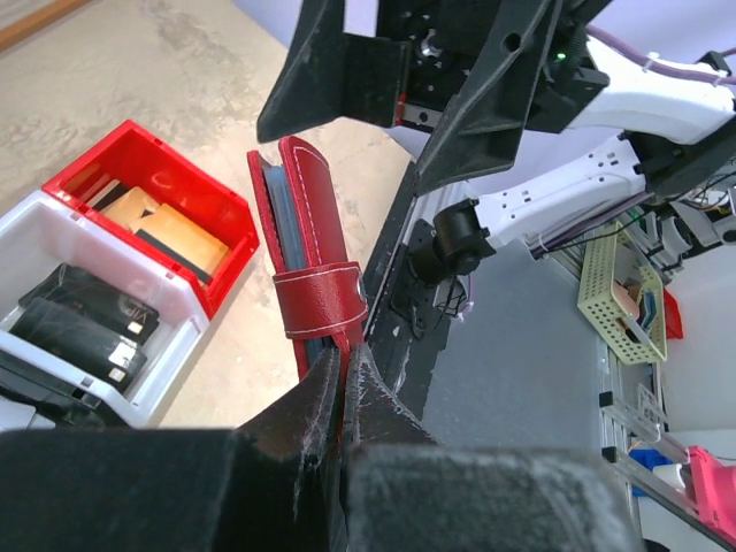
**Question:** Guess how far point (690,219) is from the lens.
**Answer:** Roughly 82.5 centimetres

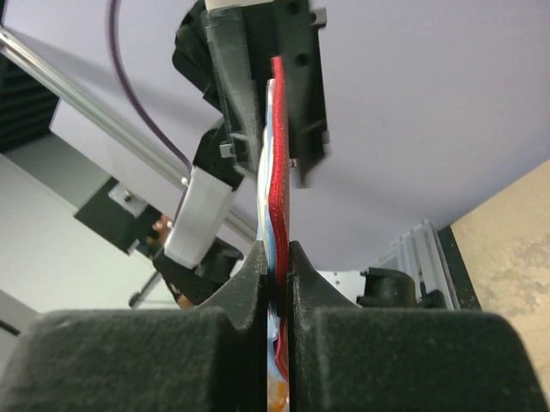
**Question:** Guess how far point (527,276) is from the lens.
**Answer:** Roughly 45.0 centimetres

